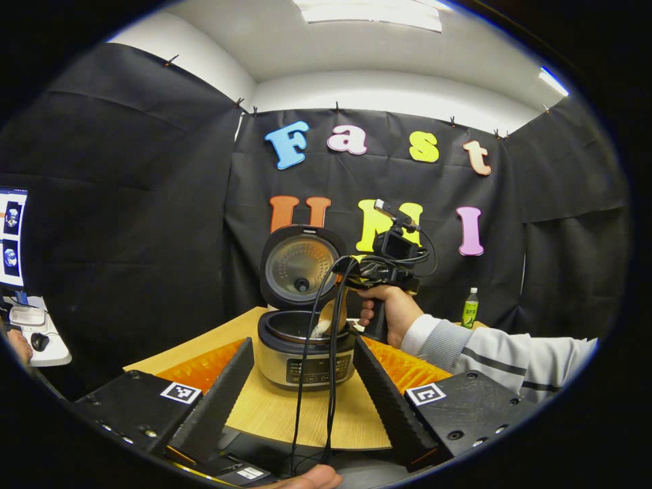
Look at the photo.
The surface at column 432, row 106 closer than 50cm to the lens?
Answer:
No.
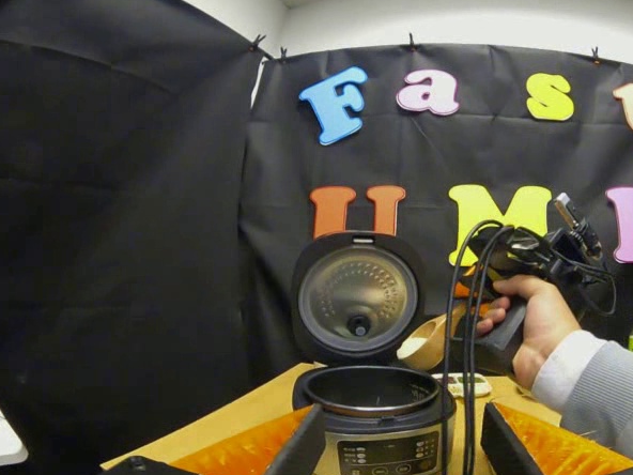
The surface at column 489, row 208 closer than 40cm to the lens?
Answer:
No.
